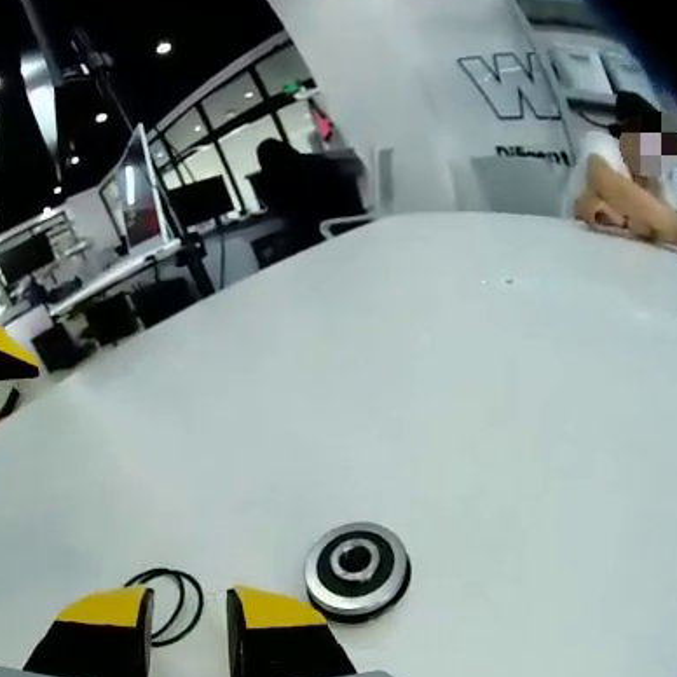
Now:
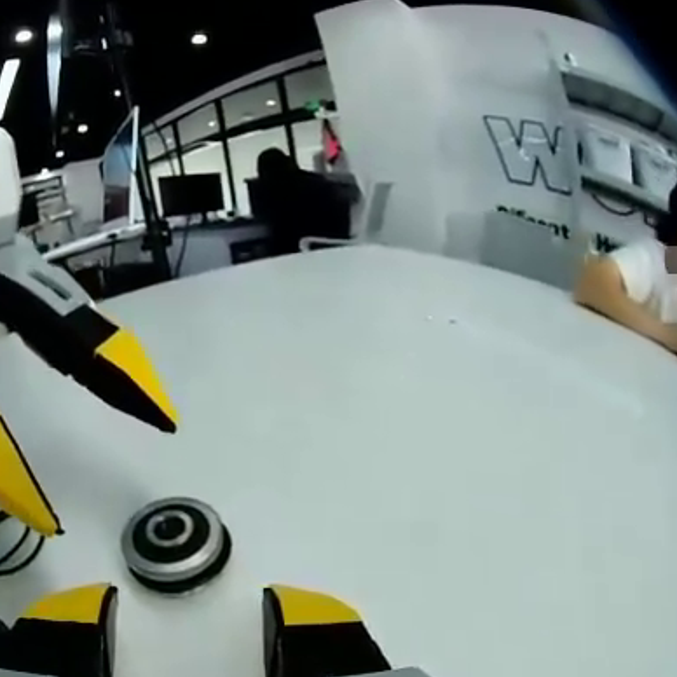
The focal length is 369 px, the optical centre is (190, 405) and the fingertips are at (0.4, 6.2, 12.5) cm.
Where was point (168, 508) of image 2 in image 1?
[342, 538]
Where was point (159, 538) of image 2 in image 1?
[344, 570]
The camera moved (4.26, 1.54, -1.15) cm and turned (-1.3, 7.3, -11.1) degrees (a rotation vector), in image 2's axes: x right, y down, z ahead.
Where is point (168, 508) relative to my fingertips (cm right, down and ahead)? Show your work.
Match in image 1: (342, 538)
Lens distortion: too large to triangulate
Depth ≈ 15.2 cm
Right of the camera ≈ -0.9 cm
Down from the camera ≈ 4.4 cm
From the fingertips = (right, down, depth) − fingertips = (-0.9, 4.4, 15.2) − (0.4, 6.2, 12.5) = (-1.3, -1.8, 2.7) cm
Between the fingers? no
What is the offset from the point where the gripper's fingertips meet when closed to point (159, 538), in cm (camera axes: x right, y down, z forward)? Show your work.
Match in image 1: (344, 570)
Lens distortion: too large to triangulate
Depth ≈ 13.7 cm
Right of the camera ≈ -1.2 cm
Down from the camera ≈ 5.2 cm
From the fingertips = (right, down, depth) − fingertips = (-1.2, 5.2, 13.7) − (0.4, 6.2, 12.5) = (-1.6, -1.0, 1.2) cm
Between the fingers? maybe
